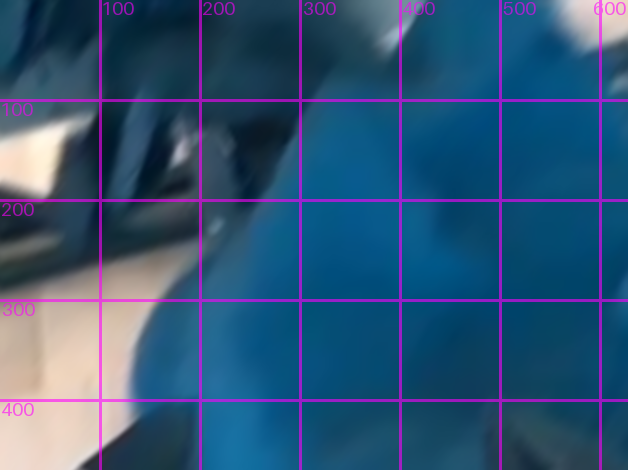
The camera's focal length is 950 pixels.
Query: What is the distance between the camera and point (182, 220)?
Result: approx. 30.4 inches
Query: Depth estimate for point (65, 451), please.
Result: approx. 26.1 inches
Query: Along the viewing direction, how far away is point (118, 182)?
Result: approx. 12.8 inches
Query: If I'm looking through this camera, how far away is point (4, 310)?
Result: approx. 29.9 inches
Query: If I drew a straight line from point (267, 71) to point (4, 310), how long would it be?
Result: approx. 21.0 inches
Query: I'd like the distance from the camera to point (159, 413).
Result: approx. 3.9 inches
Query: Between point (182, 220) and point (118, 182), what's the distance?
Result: approx. 17.7 inches
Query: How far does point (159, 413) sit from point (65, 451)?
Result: approx. 23.7 inches
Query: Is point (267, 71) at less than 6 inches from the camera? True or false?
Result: false
